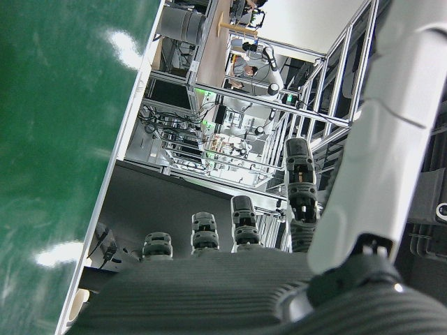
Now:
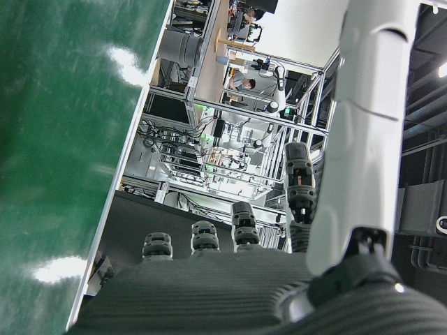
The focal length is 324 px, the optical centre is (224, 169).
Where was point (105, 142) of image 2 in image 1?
[111, 90]
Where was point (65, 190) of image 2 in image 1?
[73, 128]
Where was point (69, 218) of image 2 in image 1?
[77, 161]
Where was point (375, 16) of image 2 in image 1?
moved
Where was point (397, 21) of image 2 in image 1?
moved
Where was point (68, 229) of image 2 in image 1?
[76, 172]
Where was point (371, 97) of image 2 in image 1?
moved
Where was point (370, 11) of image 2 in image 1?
moved
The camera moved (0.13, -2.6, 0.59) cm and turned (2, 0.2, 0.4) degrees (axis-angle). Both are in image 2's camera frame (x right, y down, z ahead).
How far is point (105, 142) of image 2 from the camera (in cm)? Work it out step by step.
In image 1: (111, 90)
Lens distortion: small
With the camera's turn undone = (111, 90) rotated by (-2, -0.2, -0.4) degrees = (110, 103)
Shift in y = 103 - 142 = -39 px
Pixels from centre = 103 - 169 = -66 px
Depth = (focal length * move down - pixels from centre * move ahead) / shift = (324 * (-2.6) - (-66) * 0.59) / (-39) = (-842.4 - (-38.94)) / (-39) = -803.46 / (-39) = 20.6 cm
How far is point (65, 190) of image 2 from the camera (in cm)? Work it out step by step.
In image 1: (73, 128)
Lens distortion: small
With the camera's turn undone = (73, 128) rotated by (-2, -0.2, -0.4) degrees = (72, 140)
Shift in y = 140 - 190 = -50 px
Pixels from centre = 140 - 169 = -29 px
Depth = (focal length * move down - pixels from centre * move ahead) / shift = (324 * (-2.6) - (-29) * 0.59) / (-50) = (-842.4 - (-17.11)) / (-50) = -825.29 / (-50) = 16.5 cm
